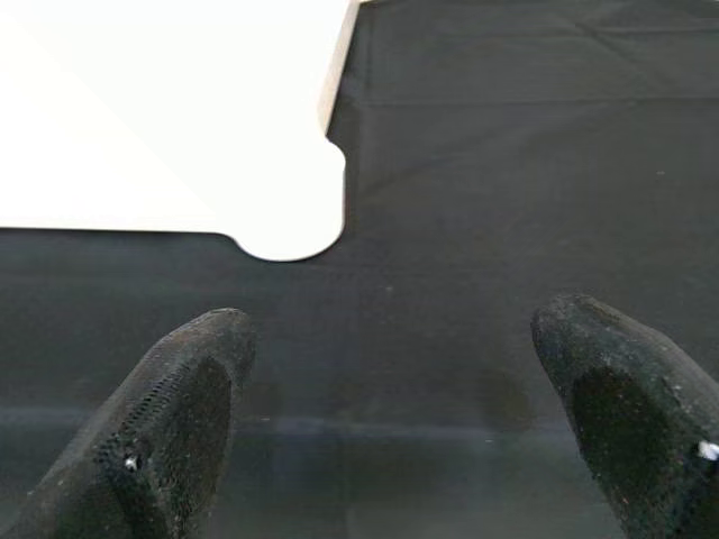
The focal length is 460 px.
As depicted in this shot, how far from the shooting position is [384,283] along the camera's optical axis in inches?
8.66

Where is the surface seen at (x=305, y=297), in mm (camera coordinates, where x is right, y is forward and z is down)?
(-26, 216, 15)

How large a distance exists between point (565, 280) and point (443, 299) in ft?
0.20

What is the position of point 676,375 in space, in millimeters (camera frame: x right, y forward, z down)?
(46, 66, 16)

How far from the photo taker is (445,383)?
189 millimetres

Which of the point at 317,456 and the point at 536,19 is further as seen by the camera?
the point at 536,19

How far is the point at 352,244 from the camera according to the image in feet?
0.77

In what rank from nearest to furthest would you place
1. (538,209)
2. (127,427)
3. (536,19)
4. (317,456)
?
(127,427) < (317,456) < (538,209) < (536,19)

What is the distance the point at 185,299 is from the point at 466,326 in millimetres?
131

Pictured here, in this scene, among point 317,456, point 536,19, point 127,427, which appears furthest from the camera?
point 536,19

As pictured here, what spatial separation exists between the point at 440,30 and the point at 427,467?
1.178 ft

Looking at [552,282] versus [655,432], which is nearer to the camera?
[655,432]

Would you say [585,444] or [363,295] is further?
[363,295]

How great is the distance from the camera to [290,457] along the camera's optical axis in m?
0.18

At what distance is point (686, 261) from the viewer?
0.22m

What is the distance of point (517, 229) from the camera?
0.781ft

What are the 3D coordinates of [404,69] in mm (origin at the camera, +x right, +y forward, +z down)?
(34, 355, -153)

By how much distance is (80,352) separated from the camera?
20.0 cm

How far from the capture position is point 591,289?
0.697ft

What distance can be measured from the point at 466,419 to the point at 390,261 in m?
0.08

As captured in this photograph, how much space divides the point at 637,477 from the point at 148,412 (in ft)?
0.24

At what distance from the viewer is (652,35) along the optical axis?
1.191ft

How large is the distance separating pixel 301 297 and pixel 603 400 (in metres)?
0.15
